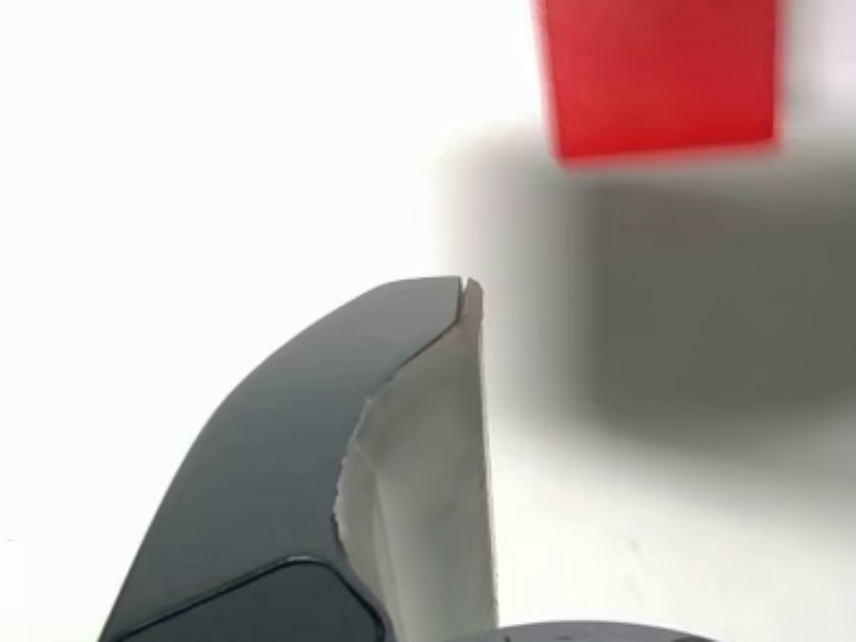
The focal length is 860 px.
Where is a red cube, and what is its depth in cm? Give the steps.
Position in the image: (658, 20)
Edges: (538, 35), (778, 14)
Size in pixels = sqrt((778 - 538)^2 + (35 - 14)^2) = 241 px
Real size ≈ 3.9 cm
Depth = focal length * real size / size in pixels = 860 * 3.9 / 241 = 13.9 cm
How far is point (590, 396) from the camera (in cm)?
23.6
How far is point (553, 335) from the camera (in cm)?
22.7
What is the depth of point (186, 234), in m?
0.234
